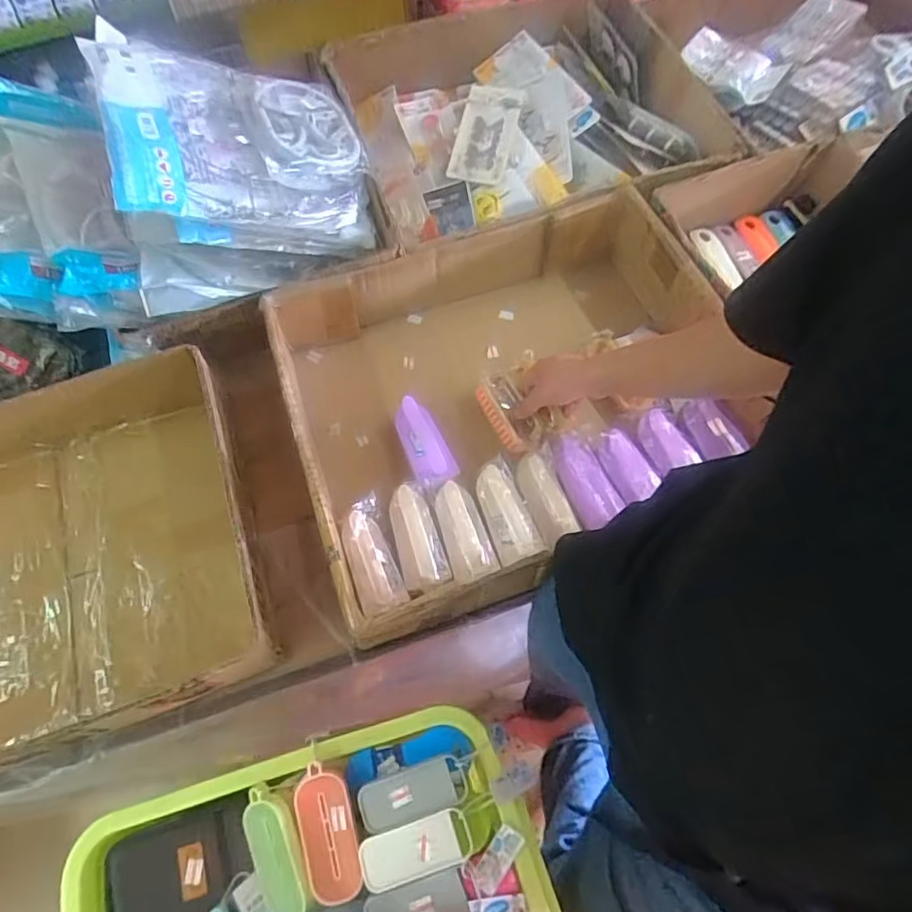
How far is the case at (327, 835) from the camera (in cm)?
63.6
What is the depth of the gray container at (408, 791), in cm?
64.6
